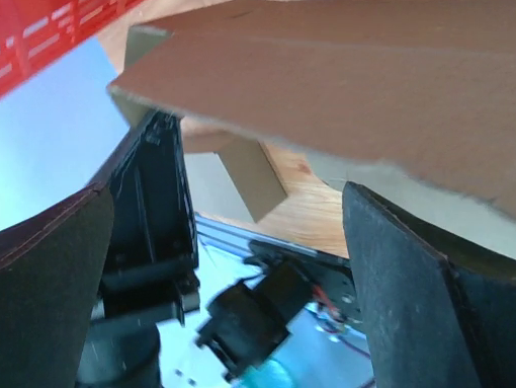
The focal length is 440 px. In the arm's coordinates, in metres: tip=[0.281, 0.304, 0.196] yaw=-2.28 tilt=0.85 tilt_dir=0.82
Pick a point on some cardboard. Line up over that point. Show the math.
Cardboard: pixel (447, 88)
Spot straight below the gripper: (476, 4)
Gap right in the image ≈ 0.037 m (measured parallel to the ground, though from here the point appears left of the landing spot)
Gap up in the image ≈ 0.035 m (measured parallel to the ground, though from here the point appears below the landing spot)
Image right, in the arm's axes = (cos(yaw), sin(yaw)) = (cos(-2.28), sin(-2.28)) = (-0.651, -0.759)
Image up, in the arm's axes = (-sin(yaw), cos(yaw)) = (0.759, -0.651)
Move = gap right × image right + gap up × image up = 0.037 × (-0.651, -0.759) + 0.035 × (0.759, -0.651) = (0.002, -0.051) m
Target = tip + move = (0.281, 0.304) + (0.002, -0.051) = (0.283, 0.253) m
Length of the move = √(0.002² + (-0.051)²) = 0.051 m
Lined up before the move (within 0.02 m)? 0.051 ≥ 0.02, so no
